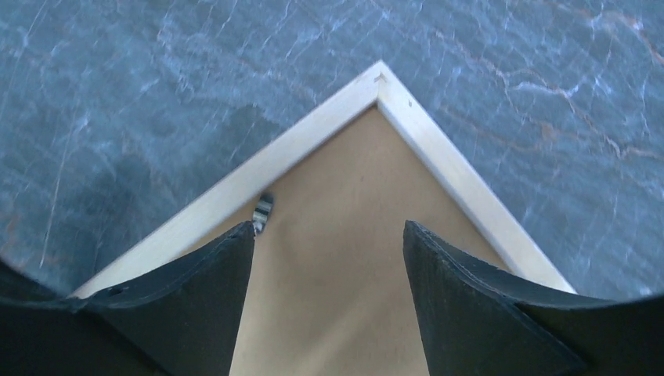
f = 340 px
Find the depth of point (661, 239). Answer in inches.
It's 7.7 in away.
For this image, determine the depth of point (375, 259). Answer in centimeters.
Its depth is about 18.6 cm.
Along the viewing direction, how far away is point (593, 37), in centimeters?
20.8 cm.
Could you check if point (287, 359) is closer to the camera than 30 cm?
yep
